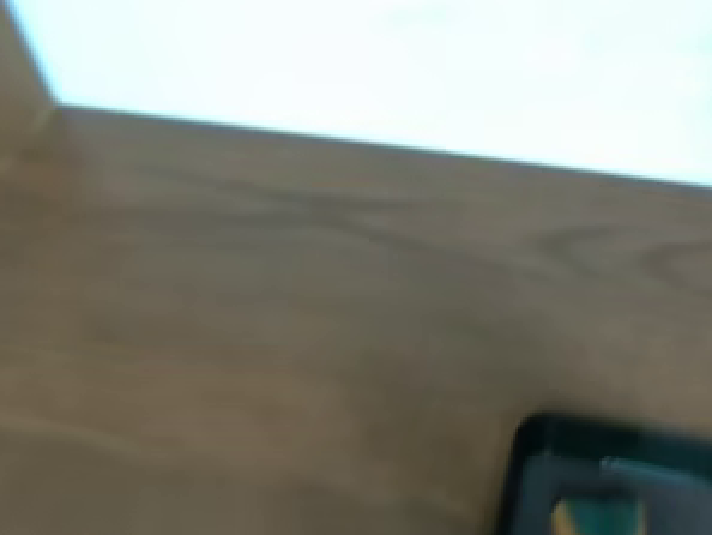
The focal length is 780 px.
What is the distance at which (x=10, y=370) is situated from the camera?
624 mm

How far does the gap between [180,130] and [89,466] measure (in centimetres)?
36.5

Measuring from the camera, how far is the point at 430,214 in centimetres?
68.5

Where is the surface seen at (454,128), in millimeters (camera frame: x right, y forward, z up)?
(91, 712, 126)

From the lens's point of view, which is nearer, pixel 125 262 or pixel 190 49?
pixel 125 262

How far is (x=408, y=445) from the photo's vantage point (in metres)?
0.536

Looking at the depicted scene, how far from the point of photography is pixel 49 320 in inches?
25.73

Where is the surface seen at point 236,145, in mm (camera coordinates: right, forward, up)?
(-112, 777, 116)

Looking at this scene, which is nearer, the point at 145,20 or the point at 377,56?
the point at 377,56

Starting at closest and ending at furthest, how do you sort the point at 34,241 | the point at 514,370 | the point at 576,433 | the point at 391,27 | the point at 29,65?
the point at 576,433, the point at 514,370, the point at 391,27, the point at 34,241, the point at 29,65

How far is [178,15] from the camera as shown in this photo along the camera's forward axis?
0.723 metres

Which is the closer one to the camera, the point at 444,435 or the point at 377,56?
the point at 444,435

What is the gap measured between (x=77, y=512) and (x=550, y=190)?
453 millimetres

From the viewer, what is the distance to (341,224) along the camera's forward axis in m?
0.688

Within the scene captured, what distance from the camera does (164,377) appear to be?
0.601m

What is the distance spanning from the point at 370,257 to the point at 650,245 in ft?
0.772

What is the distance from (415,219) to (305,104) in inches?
6.36

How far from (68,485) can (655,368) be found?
0.423 metres

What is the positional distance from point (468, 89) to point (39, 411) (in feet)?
1.395

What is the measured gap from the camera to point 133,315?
64.7 centimetres

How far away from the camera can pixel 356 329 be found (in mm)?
610

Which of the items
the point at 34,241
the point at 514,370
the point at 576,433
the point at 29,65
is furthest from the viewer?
the point at 29,65

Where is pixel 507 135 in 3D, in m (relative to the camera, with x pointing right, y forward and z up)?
(0.138, 0.699, 0.118)
